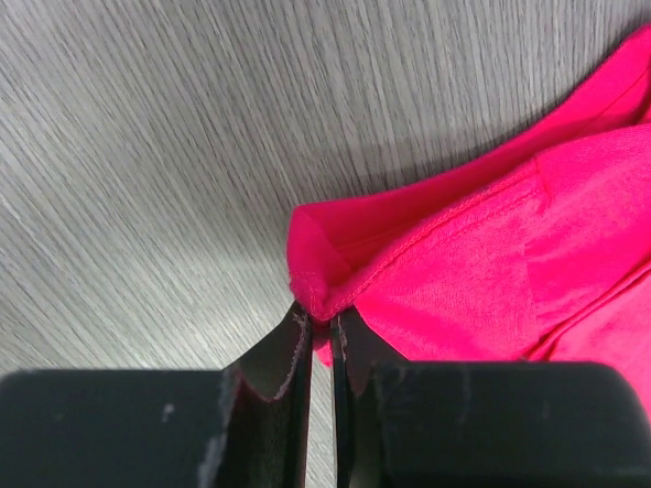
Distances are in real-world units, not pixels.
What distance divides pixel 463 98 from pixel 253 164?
0.246 ft

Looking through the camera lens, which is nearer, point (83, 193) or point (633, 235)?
point (83, 193)

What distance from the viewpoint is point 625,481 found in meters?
0.03

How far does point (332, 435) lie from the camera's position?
213 mm

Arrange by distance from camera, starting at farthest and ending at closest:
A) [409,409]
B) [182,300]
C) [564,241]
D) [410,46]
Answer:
1. [564,241]
2. [182,300]
3. [410,46]
4. [409,409]

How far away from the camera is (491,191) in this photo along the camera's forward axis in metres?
0.15

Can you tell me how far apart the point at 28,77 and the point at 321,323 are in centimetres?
10.2

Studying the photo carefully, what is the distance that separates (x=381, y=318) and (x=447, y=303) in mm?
29

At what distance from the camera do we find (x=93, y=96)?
0.12 m

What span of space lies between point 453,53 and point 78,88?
0.369ft

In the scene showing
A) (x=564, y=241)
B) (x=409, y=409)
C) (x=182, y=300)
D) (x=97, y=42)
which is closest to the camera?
(x=409, y=409)

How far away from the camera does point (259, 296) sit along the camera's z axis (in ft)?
0.54

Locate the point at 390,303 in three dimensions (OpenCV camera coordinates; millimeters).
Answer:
(25, 23, 168)

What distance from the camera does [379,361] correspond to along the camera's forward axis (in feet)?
0.28

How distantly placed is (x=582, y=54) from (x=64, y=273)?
0.19 m

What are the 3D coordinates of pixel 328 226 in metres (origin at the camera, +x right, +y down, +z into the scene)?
(0.001, -0.006, 0.151)

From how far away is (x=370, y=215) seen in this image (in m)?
0.15

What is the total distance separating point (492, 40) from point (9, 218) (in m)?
0.16

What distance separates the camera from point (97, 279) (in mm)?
144

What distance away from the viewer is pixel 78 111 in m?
0.12

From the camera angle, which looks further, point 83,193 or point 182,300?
point 182,300

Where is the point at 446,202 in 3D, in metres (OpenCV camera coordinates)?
(0.044, -0.015, 0.157)

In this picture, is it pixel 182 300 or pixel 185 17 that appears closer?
pixel 185 17
